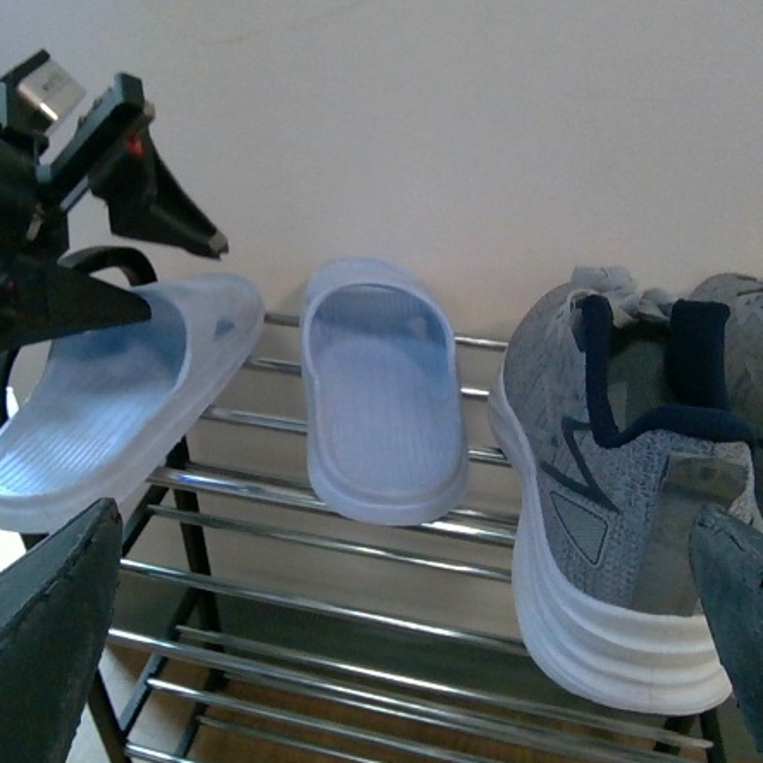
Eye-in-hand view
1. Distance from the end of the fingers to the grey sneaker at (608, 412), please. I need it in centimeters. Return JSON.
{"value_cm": 16.9}
